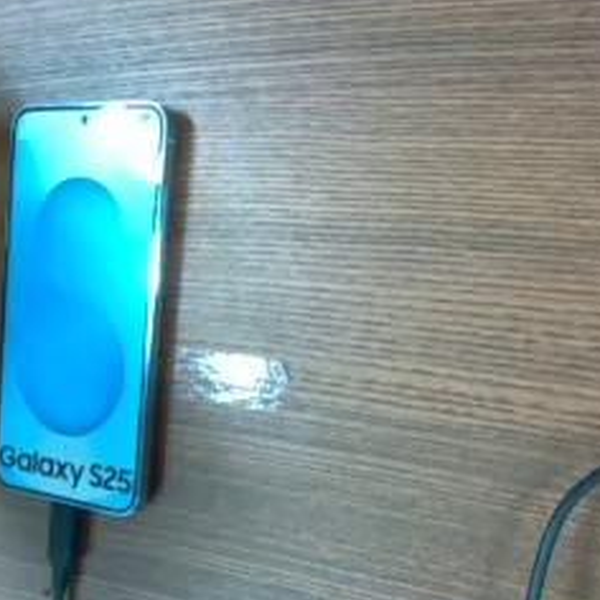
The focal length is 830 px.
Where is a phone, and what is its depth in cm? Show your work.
Position in the image: (87, 217)
Opposite edges: (70, 501), (94, 103)
Apparent size = sqrt((94 - 70)**2 + (501 - 103)**2) = 399 px
Real size ~ 14.5 cm
Distance from the camera = focal length * real size / apparent size = 830 * 14.5 / 399 = 30.2 cm
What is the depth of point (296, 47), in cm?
27.2
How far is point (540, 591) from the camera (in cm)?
25.0
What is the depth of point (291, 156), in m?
0.275
